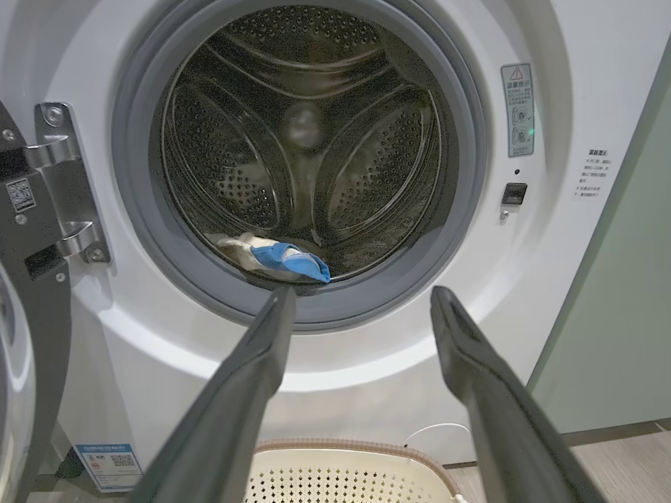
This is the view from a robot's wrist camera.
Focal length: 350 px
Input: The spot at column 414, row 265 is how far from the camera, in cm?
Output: 37cm.
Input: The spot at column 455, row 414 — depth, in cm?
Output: 47cm.
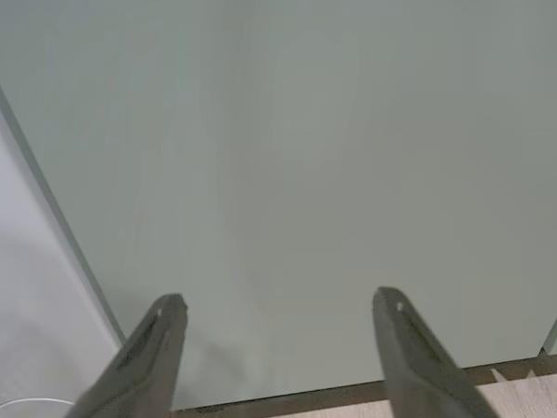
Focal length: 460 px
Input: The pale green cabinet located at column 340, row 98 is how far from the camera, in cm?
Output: 27cm.
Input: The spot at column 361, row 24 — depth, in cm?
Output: 25cm.
